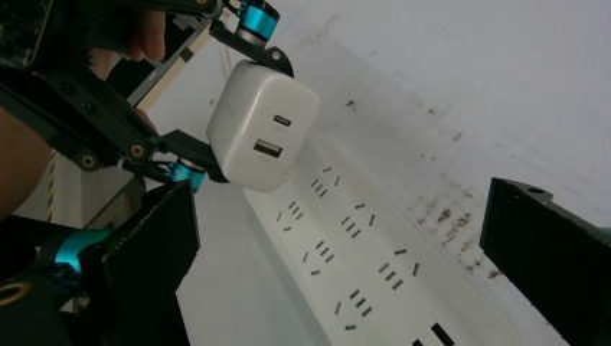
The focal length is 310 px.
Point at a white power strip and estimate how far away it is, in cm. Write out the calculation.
Pixel: (389, 297)
Edge pixels: (322, 325), (419, 233)
Apparent size = √((419 − 322)² + (325 − 233)²) = 134 px
Physical size ≈ 8.6 cm
Depth = focal length × physical size ÷ apparent size = 310 × 8.6 ÷ 134 = 19.9 cm
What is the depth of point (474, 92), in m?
0.239
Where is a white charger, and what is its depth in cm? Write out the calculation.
Pixel: (265, 111)
Edge pixels: (232, 182), (283, 74)
Apparent size = √((283 − 232)² + (182 − 74)²) = 119 px
Physical size ≈ 4.7 cm
Depth = focal length × physical size ÷ apparent size = 310 × 4.7 ÷ 119 = 12.2 cm
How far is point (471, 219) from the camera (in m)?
0.207
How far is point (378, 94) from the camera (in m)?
0.285
